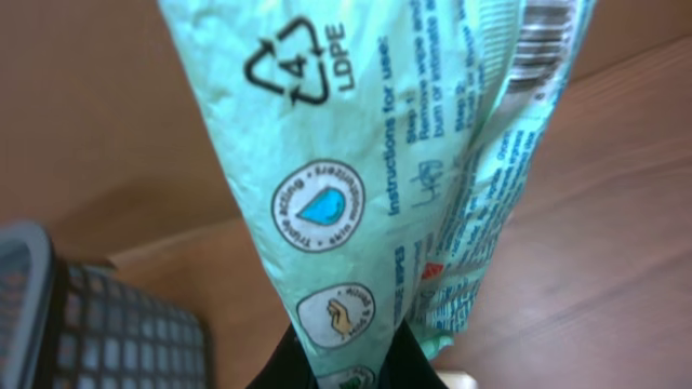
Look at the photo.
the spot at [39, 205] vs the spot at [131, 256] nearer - the spot at [39, 205]
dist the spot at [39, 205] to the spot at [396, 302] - 64 centimetres
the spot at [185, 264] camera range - 61 centimetres
